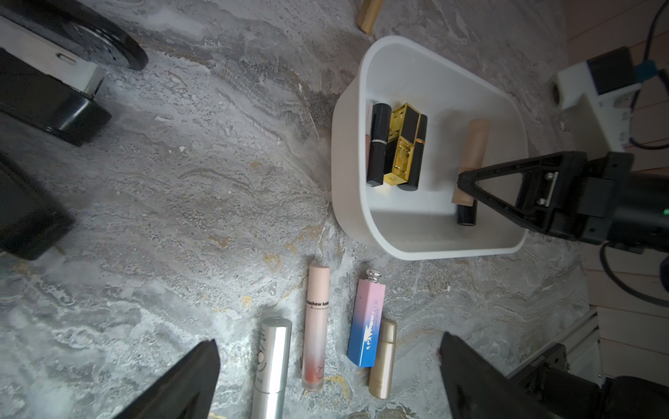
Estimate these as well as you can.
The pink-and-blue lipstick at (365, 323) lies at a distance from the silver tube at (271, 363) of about 8.7 cm.
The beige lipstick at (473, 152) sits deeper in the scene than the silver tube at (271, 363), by 8.4 cm.
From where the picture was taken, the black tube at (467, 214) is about 29.0 cm away.
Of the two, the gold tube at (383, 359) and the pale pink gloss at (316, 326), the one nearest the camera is the pale pink gloss.
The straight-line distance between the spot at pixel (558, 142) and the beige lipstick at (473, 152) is 39.5 cm.
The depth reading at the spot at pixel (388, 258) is 25.0 cm.
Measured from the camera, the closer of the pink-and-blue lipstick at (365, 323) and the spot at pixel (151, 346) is the spot at pixel (151, 346).
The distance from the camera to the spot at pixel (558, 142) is 48.0 cm.
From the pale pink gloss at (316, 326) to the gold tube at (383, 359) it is 8.1 cm.
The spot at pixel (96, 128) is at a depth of 13.6 cm.
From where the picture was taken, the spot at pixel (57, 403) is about 13.0 cm away.
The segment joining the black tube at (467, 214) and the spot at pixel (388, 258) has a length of 12.3 cm.
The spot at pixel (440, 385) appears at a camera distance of 27.6 cm.
